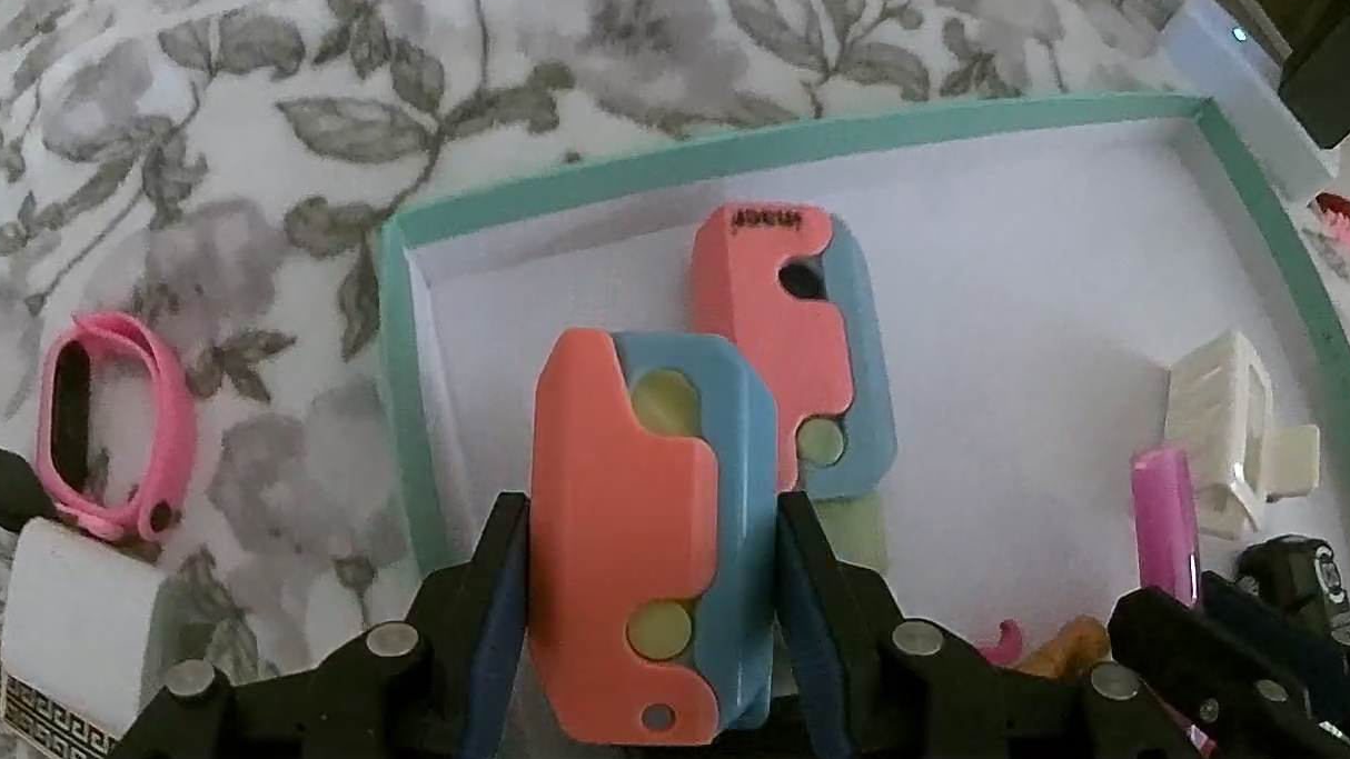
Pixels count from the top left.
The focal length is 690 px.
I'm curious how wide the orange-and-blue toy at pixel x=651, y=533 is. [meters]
0.039

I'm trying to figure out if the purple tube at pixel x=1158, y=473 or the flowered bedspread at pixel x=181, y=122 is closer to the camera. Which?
purple tube

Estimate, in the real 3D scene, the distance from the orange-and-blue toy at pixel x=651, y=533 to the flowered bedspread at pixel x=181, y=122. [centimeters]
21.3

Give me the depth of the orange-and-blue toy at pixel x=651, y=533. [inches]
4.0

